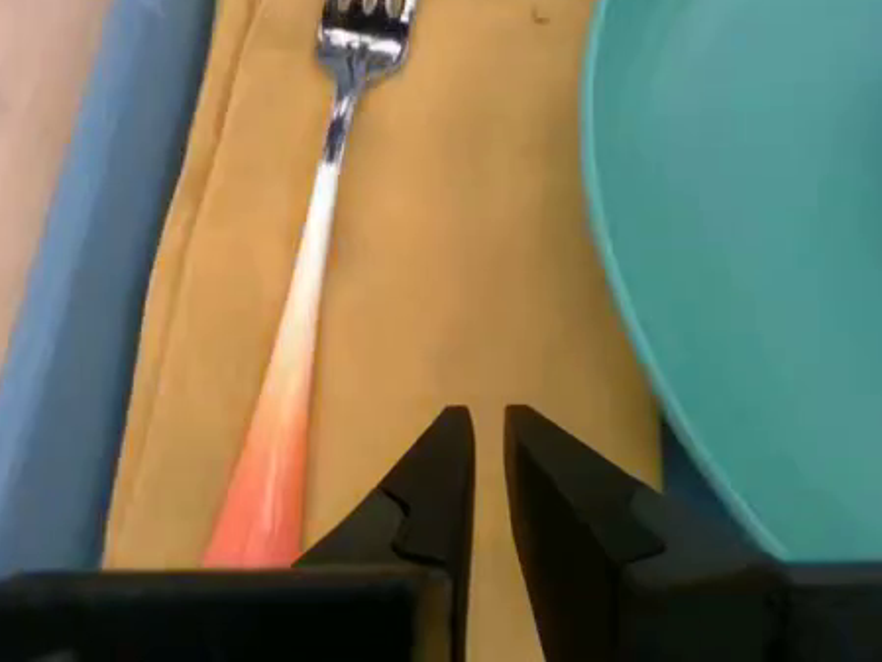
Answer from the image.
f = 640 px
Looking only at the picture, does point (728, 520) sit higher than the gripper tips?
No.
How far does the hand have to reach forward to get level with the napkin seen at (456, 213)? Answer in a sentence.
To be level with the napkin seen at (456, 213), the gripper must still advance 0.054 meters.
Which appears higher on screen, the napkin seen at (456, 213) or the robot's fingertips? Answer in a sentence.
The napkin seen at (456, 213) is higher in the photo.
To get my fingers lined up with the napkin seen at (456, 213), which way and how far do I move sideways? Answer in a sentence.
Relative to the jaws, the side-to-side position of the napkin seen at (456, 213) is 0.002 meters left.
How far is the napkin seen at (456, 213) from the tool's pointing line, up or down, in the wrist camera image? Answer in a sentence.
In the gripper's frame, the napkin seen at (456, 213) sits relative to its pointing line, up or down, at 0.026 meters up.
